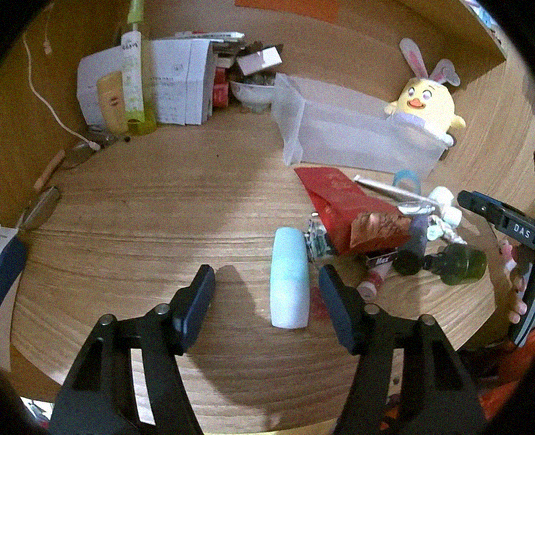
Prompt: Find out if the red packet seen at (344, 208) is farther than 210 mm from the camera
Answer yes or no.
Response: No

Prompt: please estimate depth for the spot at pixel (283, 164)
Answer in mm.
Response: ~230 mm

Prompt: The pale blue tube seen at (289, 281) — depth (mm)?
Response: ~116 mm

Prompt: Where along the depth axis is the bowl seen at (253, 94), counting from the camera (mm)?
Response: ~301 mm

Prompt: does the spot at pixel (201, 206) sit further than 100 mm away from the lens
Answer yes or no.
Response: Yes

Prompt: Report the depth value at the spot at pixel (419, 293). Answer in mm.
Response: ~134 mm

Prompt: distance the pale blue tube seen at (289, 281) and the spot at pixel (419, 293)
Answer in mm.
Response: ~125 mm

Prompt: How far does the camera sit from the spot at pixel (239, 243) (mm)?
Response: ~151 mm

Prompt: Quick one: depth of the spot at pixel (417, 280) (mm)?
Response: ~142 mm

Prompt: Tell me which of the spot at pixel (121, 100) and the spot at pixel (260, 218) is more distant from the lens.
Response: The spot at pixel (121, 100)

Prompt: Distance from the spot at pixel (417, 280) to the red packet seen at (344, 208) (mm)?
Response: ~106 mm

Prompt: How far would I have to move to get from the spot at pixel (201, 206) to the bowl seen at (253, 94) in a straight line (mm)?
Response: ~238 mm

